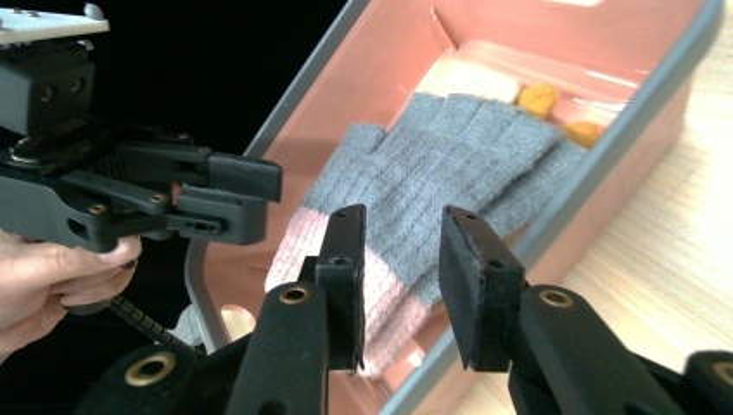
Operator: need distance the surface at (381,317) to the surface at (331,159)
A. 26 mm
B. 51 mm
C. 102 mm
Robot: C
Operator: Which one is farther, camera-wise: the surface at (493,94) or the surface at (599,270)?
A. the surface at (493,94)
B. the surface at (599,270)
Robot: A
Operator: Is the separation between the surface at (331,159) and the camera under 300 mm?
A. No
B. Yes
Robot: B
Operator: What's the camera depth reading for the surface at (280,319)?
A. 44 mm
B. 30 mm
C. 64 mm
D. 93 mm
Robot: C
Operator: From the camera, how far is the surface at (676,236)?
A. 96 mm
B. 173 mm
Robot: B
